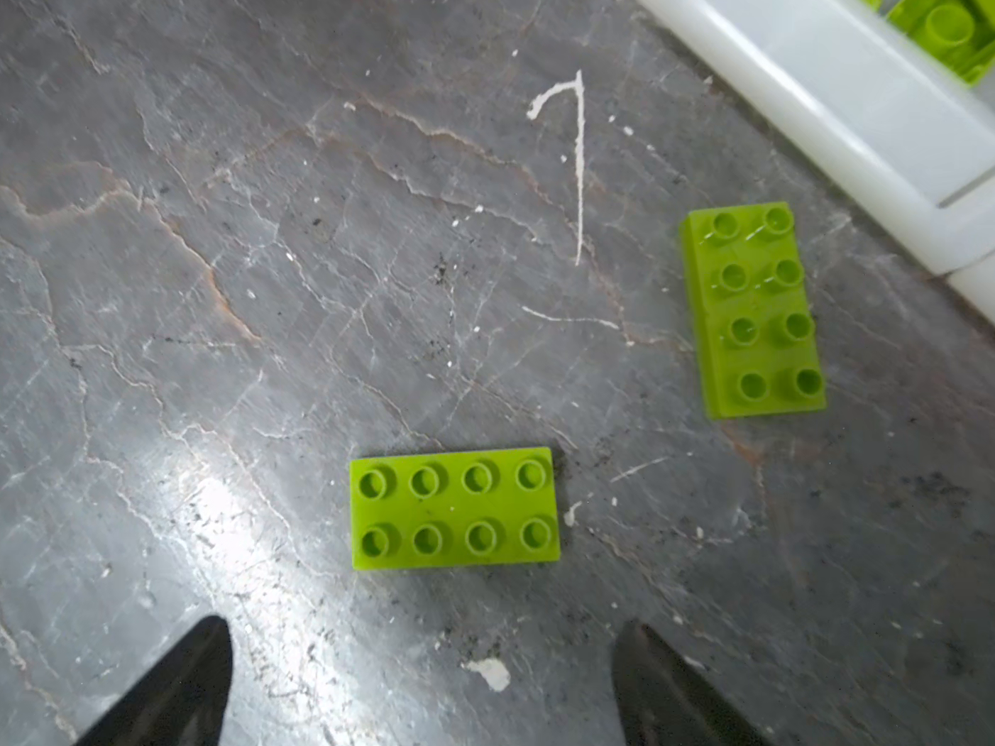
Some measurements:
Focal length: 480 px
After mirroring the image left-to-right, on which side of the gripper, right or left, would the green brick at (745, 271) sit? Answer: Left
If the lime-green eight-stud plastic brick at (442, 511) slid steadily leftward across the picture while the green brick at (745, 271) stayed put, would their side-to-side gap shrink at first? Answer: No
